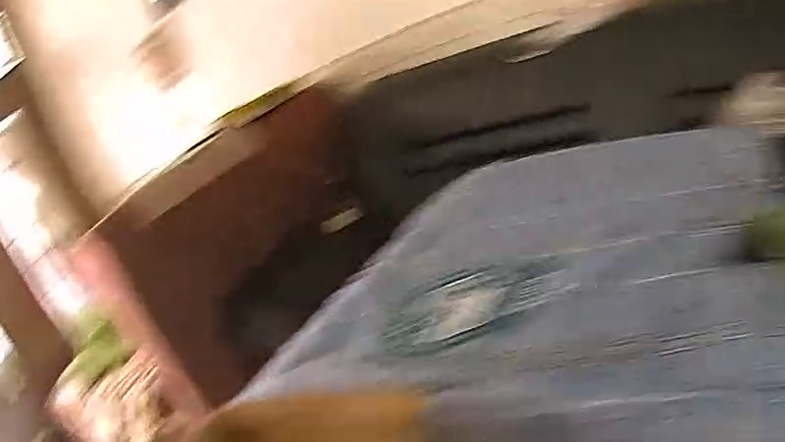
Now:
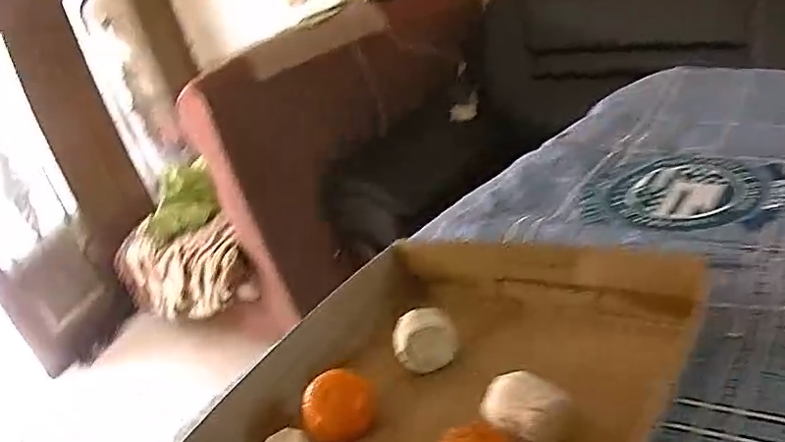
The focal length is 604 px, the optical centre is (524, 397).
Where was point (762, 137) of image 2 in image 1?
[542, 229]
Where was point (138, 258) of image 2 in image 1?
[69, 403]
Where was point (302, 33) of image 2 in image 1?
[181, 169]
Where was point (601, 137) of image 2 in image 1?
[399, 261]
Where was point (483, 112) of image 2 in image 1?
[364, 215]
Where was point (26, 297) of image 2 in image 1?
out of view
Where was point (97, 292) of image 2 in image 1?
[41, 435]
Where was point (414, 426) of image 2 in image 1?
out of view
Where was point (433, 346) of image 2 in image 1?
out of view
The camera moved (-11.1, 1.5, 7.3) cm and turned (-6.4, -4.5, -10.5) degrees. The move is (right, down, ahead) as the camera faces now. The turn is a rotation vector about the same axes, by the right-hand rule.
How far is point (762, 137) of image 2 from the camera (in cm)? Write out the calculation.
Match in image 1: (542, 229)
Lens distortion: too large to triangulate
Estimated depth ~ 45.5 cm
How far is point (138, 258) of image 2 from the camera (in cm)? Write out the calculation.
Match in image 1: (69, 403)
Lens distortion: too large to triangulate
Estimated depth ~ 211.6 cm
